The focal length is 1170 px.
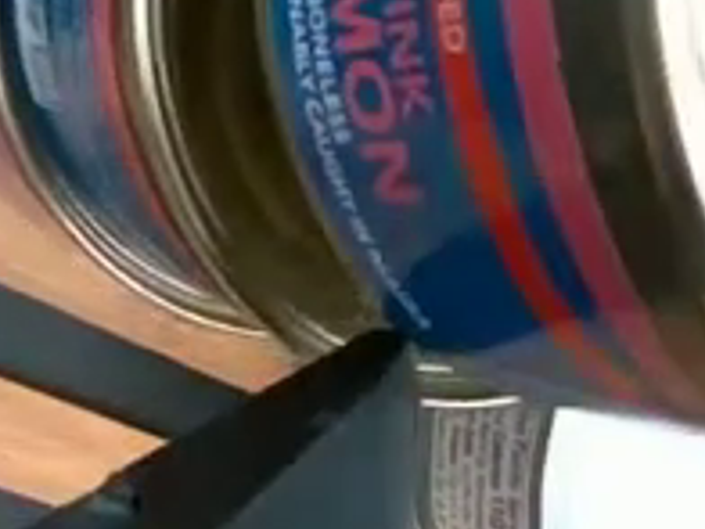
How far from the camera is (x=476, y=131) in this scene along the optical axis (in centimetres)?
8.2

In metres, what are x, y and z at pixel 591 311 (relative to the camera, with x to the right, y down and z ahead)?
(0.018, 0.004, 0.086)

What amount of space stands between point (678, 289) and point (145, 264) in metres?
0.075

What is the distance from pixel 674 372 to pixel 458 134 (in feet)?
0.078

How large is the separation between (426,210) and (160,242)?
1.67 inches

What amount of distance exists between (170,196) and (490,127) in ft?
0.134

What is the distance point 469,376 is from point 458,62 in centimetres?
4.0

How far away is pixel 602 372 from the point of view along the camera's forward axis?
0.301ft

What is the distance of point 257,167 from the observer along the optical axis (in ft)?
0.367

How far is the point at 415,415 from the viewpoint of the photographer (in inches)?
4.24

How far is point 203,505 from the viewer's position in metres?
0.078

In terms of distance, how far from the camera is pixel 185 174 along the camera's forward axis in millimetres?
111

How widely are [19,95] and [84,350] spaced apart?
6.9cm

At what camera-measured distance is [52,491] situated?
0.648 ft

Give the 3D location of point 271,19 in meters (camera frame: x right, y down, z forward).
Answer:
(-0.006, -0.019, 0.095)

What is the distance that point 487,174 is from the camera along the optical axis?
0.274 ft

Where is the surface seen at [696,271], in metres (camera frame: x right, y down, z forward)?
(0.023, 0.001, 0.077)

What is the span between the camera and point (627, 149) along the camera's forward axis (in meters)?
0.075

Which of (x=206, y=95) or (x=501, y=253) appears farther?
(x=206, y=95)
